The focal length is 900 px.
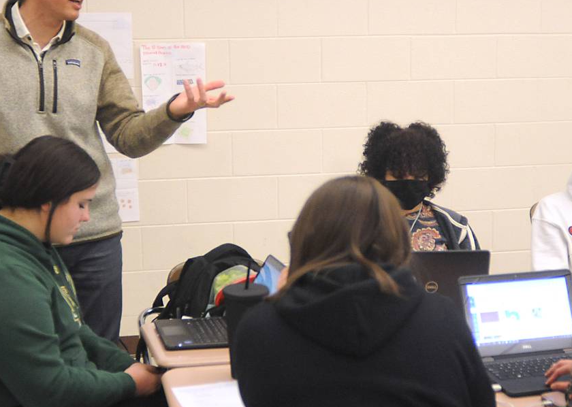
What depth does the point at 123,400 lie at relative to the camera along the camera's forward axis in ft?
6.99

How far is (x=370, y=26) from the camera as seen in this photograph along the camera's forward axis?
3.95 metres

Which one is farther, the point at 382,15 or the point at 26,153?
the point at 382,15

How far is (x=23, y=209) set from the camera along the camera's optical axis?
2.05 m

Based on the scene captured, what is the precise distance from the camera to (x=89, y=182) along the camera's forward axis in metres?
2.06

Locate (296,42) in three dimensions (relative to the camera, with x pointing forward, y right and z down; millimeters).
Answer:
(3927, 47, -708)

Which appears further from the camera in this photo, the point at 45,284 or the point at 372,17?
the point at 372,17

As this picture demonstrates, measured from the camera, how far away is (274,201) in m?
4.06

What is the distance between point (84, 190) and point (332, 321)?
82 cm

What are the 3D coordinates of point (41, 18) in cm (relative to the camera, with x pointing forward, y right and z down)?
(267, -71, -54)

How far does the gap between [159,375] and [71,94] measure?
0.92 metres

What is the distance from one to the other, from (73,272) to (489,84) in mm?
2218

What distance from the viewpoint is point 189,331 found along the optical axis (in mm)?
2346

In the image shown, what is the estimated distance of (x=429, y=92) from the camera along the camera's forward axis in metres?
4.03

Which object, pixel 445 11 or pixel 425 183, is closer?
pixel 425 183

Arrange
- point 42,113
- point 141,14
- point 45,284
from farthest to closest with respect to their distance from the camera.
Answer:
1. point 141,14
2. point 42,113
3. point 45,284

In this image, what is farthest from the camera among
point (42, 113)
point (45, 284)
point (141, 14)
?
point (141, 14)

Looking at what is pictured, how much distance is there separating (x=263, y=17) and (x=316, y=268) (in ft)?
8.21

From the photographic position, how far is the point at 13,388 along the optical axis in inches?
75.6

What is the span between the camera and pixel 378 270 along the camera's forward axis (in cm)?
153

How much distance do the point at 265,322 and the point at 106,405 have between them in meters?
0.67

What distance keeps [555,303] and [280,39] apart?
2.09m

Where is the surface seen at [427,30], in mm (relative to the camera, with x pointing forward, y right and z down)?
(3980, 635, -781)
